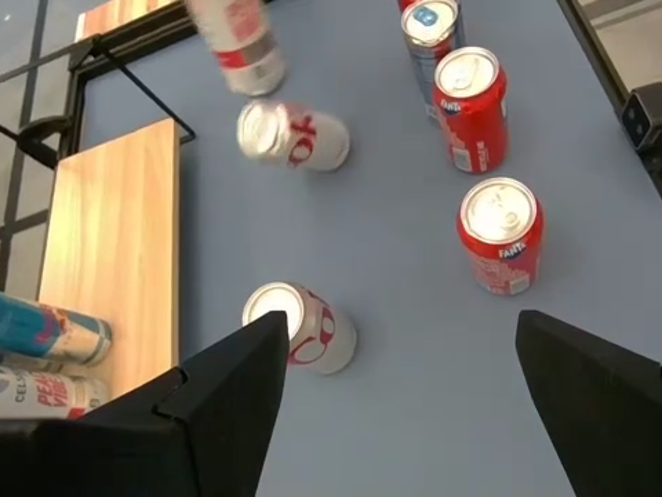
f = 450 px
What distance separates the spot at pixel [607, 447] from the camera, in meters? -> about 0.070 m
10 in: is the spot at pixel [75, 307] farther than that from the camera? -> yep
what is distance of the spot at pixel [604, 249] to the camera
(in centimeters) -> about 38.9 cm
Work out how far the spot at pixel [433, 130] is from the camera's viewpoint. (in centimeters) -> about 50.3 cm
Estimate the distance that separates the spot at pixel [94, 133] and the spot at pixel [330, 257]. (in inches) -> about 18.9 in
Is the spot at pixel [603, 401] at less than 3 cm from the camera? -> nope
